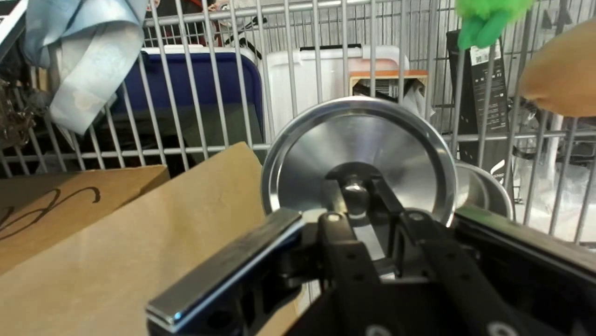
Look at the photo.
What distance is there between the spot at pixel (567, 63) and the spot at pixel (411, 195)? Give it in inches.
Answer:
Roughly 4.7 inches in a straight line.
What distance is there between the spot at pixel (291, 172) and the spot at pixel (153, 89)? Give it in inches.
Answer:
Roughly 7.1 inches in a straight line.
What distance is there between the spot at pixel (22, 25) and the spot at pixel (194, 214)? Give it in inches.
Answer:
Roughly 7.2 inches in a straight line.
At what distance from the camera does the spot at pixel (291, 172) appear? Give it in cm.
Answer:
That's 18.3 centimeters.
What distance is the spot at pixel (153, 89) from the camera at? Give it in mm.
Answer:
The depth is 296 millimeters.
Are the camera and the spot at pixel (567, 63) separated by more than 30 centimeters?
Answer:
No
